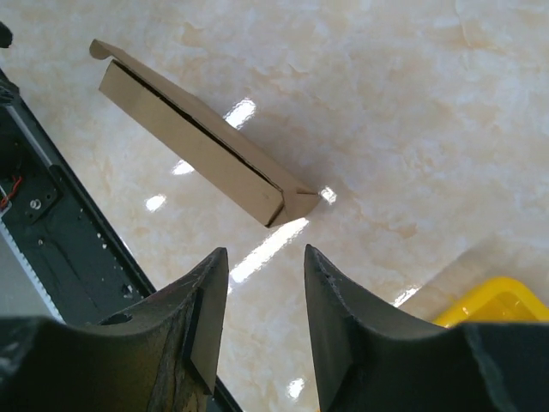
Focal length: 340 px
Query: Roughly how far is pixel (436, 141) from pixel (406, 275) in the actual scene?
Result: 14.4cm
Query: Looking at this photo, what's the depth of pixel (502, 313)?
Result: 32.7cm
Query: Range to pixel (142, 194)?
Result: 43.3cm
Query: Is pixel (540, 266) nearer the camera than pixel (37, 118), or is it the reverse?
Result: pixel (540, 266)
